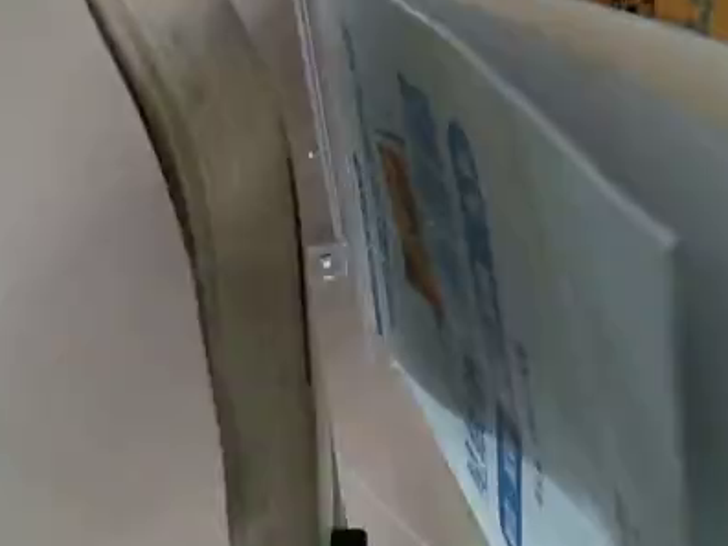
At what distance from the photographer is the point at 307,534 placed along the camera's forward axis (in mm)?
102

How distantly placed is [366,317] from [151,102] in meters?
0.365

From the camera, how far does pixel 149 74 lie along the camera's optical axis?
94 mm

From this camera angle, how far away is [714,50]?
0.102m

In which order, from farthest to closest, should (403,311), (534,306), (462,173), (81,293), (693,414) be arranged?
(81,293)
(403,311)
(462,173)
(534,306)
(693,414)

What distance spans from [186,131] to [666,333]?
2.57 inches

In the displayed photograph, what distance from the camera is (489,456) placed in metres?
0.206

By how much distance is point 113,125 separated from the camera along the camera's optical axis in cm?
38.0

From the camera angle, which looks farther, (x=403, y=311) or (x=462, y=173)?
(x=403, y=311)

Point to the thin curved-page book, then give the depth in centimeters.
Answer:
[217,269], 9.5 centimeters

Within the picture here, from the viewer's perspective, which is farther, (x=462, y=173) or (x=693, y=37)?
(x=462, y=173)

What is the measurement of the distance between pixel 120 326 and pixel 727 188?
424 mm

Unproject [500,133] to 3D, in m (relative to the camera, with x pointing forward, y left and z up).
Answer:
(0.124, -0.023, 0.024)

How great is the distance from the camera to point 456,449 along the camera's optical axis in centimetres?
24.3

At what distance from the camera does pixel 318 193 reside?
40.5cm

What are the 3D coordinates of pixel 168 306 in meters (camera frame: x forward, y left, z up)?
(0.442, 0.123, -0.021)

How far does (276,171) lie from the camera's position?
0.099 meters
